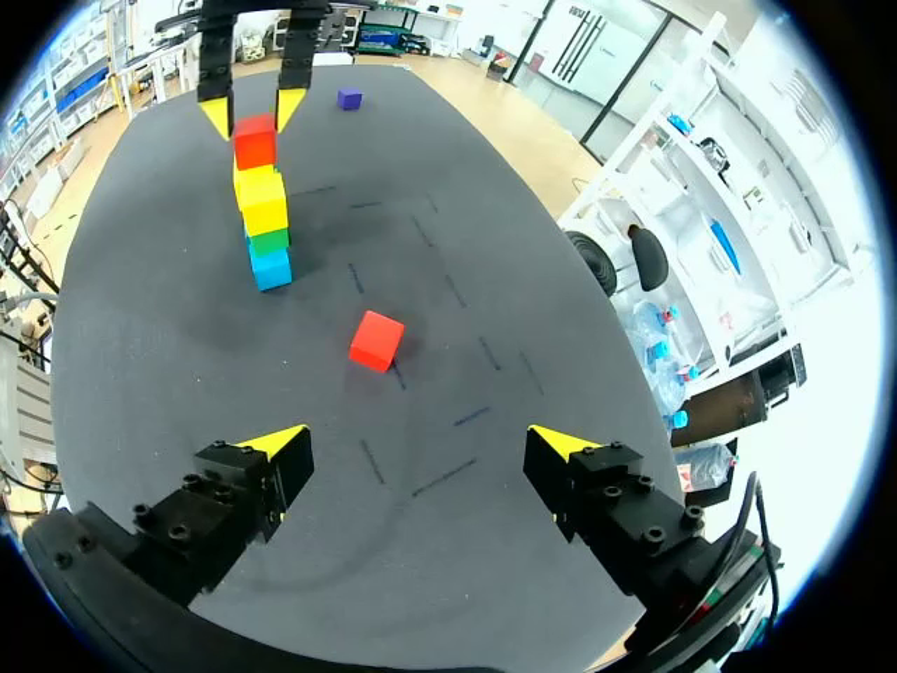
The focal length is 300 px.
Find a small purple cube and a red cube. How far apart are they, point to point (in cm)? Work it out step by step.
Small purple cube: at (351, 97), depth: about 35.3 cm
Red cube: at (374, 344), depth: about 20.2 cm
Gap in the image plane: about 38.5 cm
Depth gap = 35.3 - 20.2 = 15.1 cm
Distance = sqrt(gap in the image plane^2 + depth gap^2) = sqrt(38.5^2 + 15.1^2) = 41.4 cm
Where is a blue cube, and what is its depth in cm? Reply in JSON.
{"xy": [272, 272], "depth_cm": 20.9}
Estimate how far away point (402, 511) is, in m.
0.18
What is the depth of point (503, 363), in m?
0.26
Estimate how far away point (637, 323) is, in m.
0.94
